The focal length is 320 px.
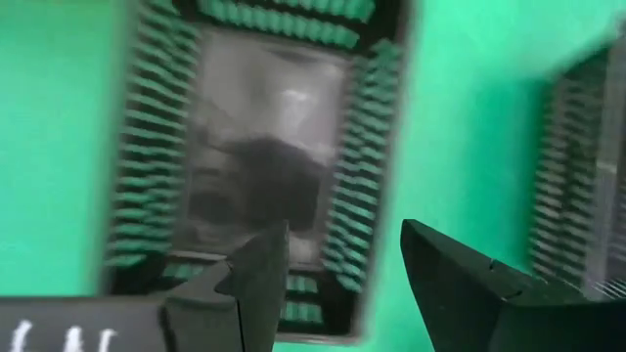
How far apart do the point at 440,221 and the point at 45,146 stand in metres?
0.231

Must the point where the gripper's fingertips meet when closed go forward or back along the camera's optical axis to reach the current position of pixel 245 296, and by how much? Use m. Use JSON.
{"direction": "back", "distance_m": 0.048}

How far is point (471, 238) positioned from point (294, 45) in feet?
0.532

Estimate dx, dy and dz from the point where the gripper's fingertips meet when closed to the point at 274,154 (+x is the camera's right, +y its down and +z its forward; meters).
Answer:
(-0.034, -0.031, 0.074)

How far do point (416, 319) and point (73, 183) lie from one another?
0.711 feet

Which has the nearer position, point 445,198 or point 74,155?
point 74,155

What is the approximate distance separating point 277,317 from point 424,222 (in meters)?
0.136

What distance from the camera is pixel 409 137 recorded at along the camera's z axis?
7.61 inches

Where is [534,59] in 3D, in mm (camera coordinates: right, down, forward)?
(141, -76, 201)

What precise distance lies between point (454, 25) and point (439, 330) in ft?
0.597

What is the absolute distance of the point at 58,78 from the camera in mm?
167

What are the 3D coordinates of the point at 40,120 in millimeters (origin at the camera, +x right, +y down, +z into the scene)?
(-147, -30, 167)

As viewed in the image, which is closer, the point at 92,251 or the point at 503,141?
the point at 92,251

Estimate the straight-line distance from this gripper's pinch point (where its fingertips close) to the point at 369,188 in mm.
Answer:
84

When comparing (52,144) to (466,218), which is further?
(466,218)

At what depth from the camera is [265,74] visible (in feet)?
0.591

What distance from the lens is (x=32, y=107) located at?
0.166 m

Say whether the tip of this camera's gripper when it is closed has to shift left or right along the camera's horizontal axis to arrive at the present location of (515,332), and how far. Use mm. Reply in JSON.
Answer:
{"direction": "right", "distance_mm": 24}

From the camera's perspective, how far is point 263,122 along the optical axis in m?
0.181

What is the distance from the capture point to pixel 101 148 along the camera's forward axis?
6.75 inches

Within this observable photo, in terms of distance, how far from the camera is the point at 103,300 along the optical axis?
0.035 meters

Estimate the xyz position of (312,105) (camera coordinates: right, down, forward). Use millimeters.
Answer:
(-1, -42, 184)

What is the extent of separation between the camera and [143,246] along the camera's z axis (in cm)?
15.6

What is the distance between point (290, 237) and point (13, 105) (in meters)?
0.164

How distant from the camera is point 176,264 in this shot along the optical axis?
0.176 meters
